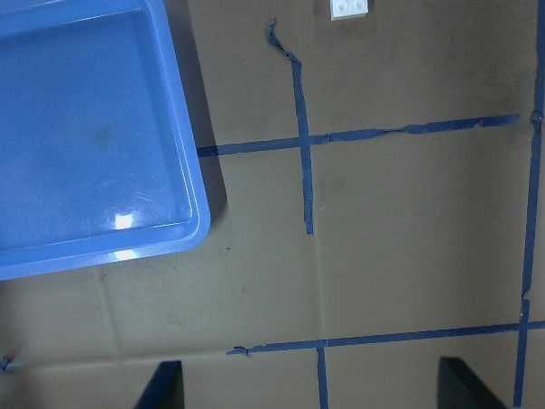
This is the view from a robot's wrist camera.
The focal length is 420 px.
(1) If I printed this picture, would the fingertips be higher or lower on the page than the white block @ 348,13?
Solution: Lower.
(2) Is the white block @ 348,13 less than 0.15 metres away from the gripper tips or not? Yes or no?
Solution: No.
